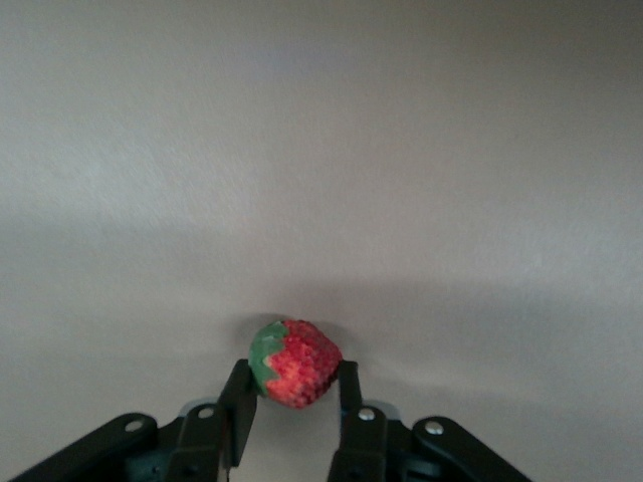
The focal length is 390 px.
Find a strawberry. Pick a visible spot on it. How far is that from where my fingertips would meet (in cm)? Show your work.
Where the fingertips would meet: pixel (298, 384), depth: about 16.4 cm
Strawberry: pixel (297, 364), depth: about 14.5 cm
Ahead = object depth - fingertip depth = 14.5 - 16.4 = -1.9 cm
Right of the fingertips: about 0.1 cm
Down from the fingertips: about -1.5 cm
Distance = sqrt(ahead^2 + right^2 + down^2) = sqrt((-1.9)^2 + 0.1^2 + (-1.5)^2) = 2.4 cm
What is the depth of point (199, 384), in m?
0.166
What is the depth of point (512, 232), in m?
0.167
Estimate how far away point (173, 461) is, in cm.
9.0
